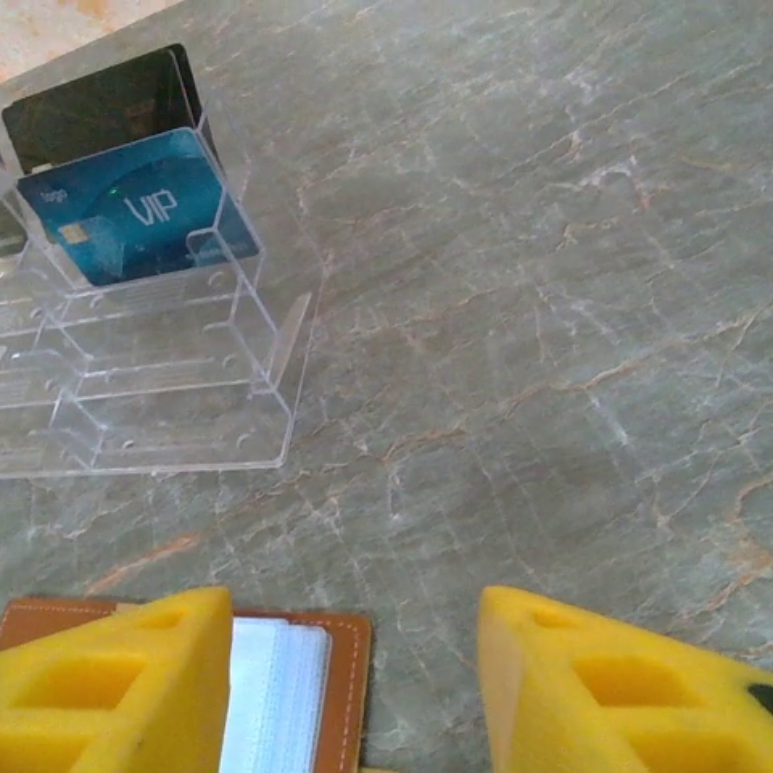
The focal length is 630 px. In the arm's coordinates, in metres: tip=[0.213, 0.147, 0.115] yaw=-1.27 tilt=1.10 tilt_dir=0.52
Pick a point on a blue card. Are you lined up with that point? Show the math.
Blue card: pixel (139, 210)
Going straight down, the gripper lands at: (509, 707)
Gap right in the image: about -0.102 m
Gap up in the image: about 0.167 m
Image right, in the arm's axes = (cos(yaw), sin(yaw)) = (cos(-1.27), sin(-1.27)) = (0.296, -0.955)
Image up, in the arm's axes = (-sin(yaw), cos(yaw)) = (0.955, 0.296)
Move = gap right * image right + gap up * image up = -0.102 * (0.296, -0.955) + 0.167 * (0.955, 0.296) = (0.129, 0.147) m
Target = tip + move = (0.213, 0.147) + (0.129, 0.147) = (0.342, 0.294) m
Length of the move = sqrt(0.129^2 + 0.147^2) = 0.196 m
Lined up (within 0.02 m)? 0.196 >= 0.02, so no
